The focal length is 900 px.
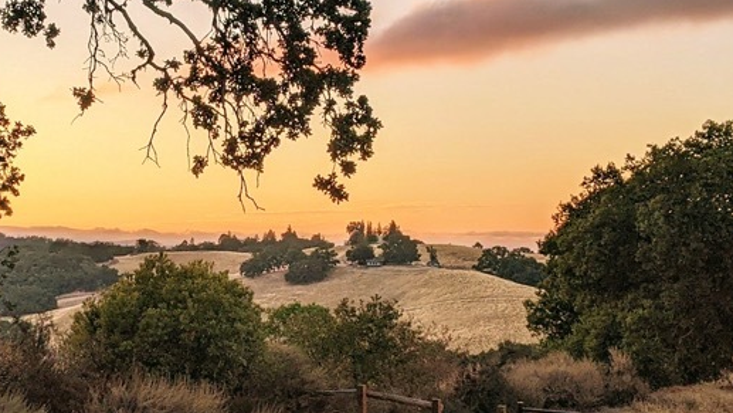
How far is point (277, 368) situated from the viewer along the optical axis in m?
20.9

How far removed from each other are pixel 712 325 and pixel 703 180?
5124 mm

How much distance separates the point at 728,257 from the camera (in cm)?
3220

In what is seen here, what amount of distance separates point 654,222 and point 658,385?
222 inches

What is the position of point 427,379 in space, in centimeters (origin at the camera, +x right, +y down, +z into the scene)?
(165, 494, 2614)

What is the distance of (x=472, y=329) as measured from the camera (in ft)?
202

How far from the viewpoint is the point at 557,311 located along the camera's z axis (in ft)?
129

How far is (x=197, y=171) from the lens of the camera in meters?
10.6

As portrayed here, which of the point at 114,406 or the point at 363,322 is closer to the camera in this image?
the point at 114,406

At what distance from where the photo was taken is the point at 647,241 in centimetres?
3388

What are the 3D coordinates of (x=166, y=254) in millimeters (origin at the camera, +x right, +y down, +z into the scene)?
(-4737, 1138, 20886)

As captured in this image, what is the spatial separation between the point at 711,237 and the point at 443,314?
124 feet

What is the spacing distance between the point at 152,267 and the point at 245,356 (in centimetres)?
294

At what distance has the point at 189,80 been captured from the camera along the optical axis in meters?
10.8

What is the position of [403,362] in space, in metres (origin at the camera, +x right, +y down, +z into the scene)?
(0.97, 4.45, 26.00)

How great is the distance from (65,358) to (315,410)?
6.29m

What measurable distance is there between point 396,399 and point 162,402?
6.18 meters

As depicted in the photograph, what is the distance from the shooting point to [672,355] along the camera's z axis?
3207 cm

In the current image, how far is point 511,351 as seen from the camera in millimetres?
36271
